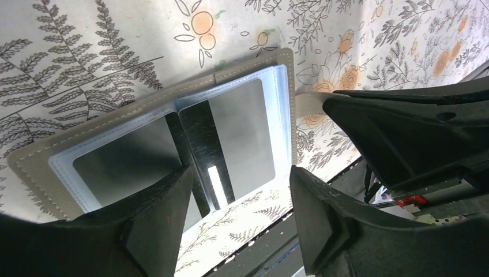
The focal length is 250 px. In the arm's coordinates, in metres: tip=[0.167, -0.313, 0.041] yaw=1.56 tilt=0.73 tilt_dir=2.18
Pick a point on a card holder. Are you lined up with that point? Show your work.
Card holder: pixel (211, 125)
Spot straight below the gripper: (222, 156)
Offset right in the picture ≈ -0.006 m
Offset up in the picture ≈ 0.025 m
Picture right, in the arm's axes = (cos(yaw), sin(yaw)) = (cos(1.56), sin(1.56)) = (0.011, 1.000)
Picture up, in the arm's axes = (-sin(yaw), cos(yaw)) = (-1.000, 0.011)
Move = offset right * picture right + offset up * picture up = -0.006 * (0.011, 1.000) + 0.025 * (-1.000, 0.011) = (-0.025, -0.006) m
New position = tip + move = (0.167, -0.313) + (-0.025, -0.006) = (0.142, -0.319) m
Length of the move = sqrt((-0.025)^2 + (-0.006)^2) = 0.026 m
Lined up (within 0.02 m)? 0.026 >= 0.02, so no
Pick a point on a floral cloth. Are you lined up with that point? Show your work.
Floral cloth: pixel (94, 52)
Spot straight below the gripper: (222, 156)
Offset right in the picture ≈ -0.058 m
Offset up in the picture ≈ 0.070 m
Picture right, in the arm's axes = (cos(yaw), sin(yaw)) = (cos(1.56), sin(1.56)) = (0.011, 1.000)
Picture up, in the arm's axes = (-sin(yaw), cos(yaw)) = (-1.000, 0.011)
Move = offset right * picture right + offset up * picture up = -0.058 * (0.011, 1.000) + 0.070 * (-1.000, 0.011) = (-0.071, -0.057) m
New position = tip + move = (0.167, -0.313) + (-0.071, -0.057) = (0.096, -0.370) m
Length of the move = sqrt((-0.071)^2 + (-0.057)^2) = 0.091 m
Lined up (within 0.02 m)? 0.091 >= 0.02, so no
